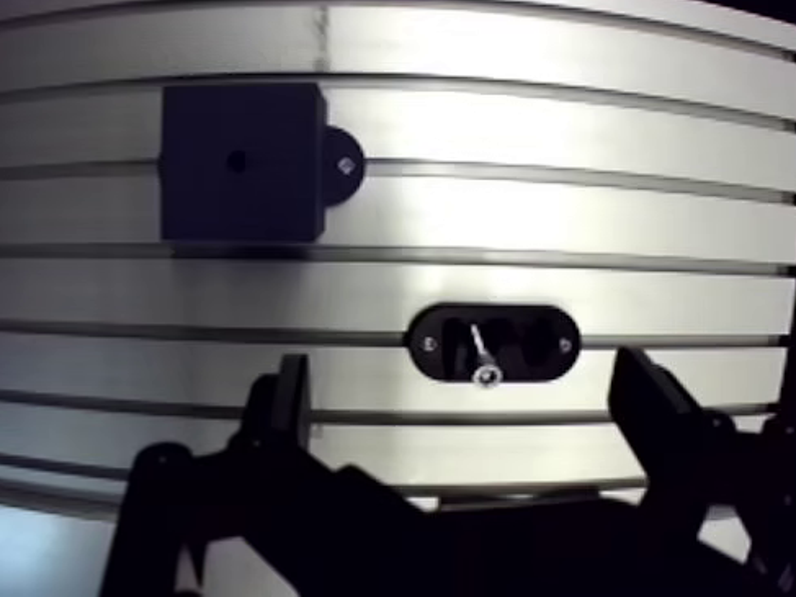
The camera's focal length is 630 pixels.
Measure the table located at [564, 98] to the block located at [239, 161], straight line. (Unit: inches)
Answer:
7.7 inches
Out of the block located at [239, 161] and the holder located at [541, 342], which one is the farther away?
Answer:
the holder
What does the holder located at [541, 342] measure lengthwise in inches?
Answer:
4.1 inches
